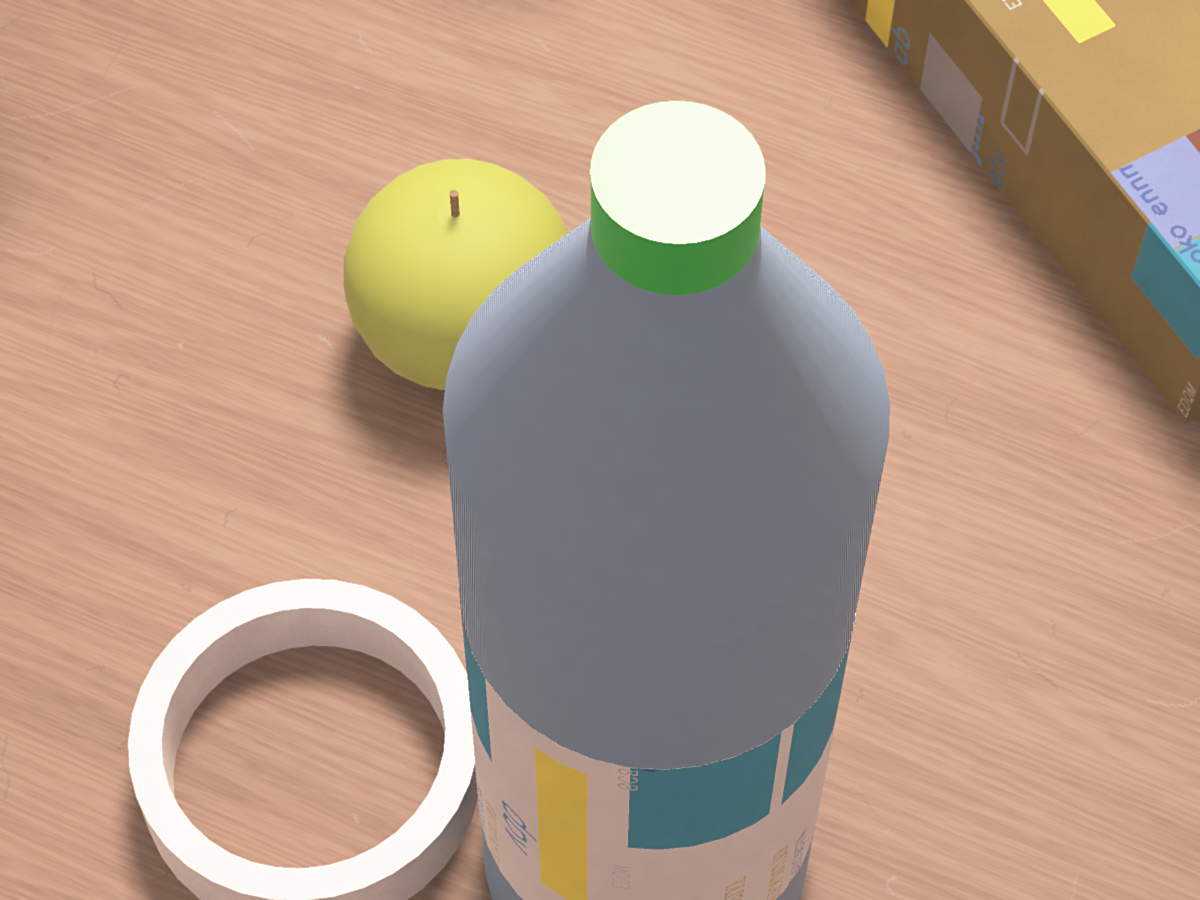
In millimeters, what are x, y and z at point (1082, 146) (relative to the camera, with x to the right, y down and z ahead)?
(139, -87, 780)

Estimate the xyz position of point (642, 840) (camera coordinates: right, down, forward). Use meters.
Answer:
(0.010, 0.088, 0.613)

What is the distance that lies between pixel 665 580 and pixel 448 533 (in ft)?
0.918

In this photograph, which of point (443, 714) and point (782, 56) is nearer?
point (443, 714)

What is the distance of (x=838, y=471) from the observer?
51.3 cm

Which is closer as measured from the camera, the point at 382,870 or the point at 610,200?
the point at 610,200

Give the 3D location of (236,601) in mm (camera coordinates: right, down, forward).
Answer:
(-100, 42, 744)

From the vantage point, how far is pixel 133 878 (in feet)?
2.391

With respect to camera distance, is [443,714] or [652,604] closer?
[652,604]

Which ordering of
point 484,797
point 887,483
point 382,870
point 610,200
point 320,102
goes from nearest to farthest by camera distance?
point 610,200 < point 484,797 < point 382,870 < point 887,483 < point 320,102

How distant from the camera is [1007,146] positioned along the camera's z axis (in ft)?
2.702

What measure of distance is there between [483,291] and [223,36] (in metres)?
0.170

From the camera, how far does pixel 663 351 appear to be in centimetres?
48.1

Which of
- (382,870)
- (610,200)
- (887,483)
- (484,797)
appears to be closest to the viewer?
(610,200)

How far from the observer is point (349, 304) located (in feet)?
2.556

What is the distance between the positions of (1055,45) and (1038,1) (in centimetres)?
1.7

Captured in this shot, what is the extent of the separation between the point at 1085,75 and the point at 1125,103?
0.58 inches

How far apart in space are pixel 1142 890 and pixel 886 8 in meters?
0.294

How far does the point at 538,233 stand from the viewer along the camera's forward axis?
76.7 cm

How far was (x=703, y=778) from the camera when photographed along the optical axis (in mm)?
584

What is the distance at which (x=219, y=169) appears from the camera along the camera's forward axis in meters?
0.846

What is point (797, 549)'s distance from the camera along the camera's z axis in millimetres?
512

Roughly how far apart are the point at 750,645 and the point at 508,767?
0.337ft
